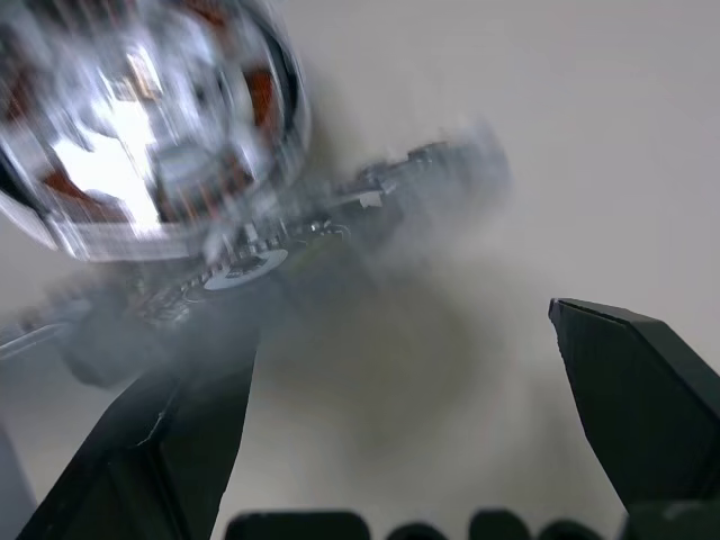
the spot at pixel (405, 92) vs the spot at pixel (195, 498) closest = The spot at pixel (195, 498)
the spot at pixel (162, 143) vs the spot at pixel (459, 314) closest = The spot at pixel (162, 143)
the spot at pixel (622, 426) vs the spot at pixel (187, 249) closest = The spot at pixel (622, 426)
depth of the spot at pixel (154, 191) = 11.3 centimetres
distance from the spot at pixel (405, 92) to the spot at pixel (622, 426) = 11.9 centimetres
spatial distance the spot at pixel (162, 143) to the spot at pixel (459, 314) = 9.8 centimetres
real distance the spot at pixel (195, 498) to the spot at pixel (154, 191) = 7.6 centimetres
